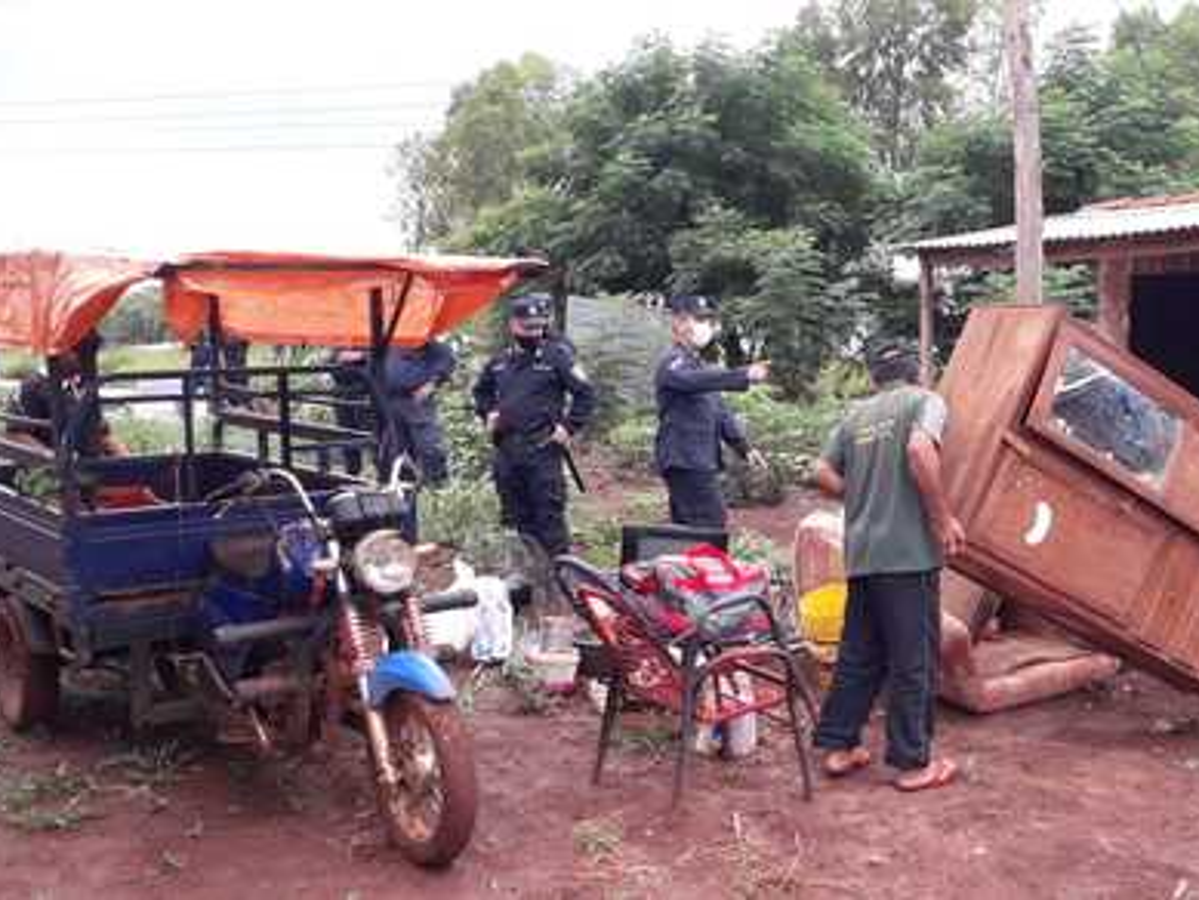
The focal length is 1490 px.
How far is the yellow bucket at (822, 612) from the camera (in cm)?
625.8
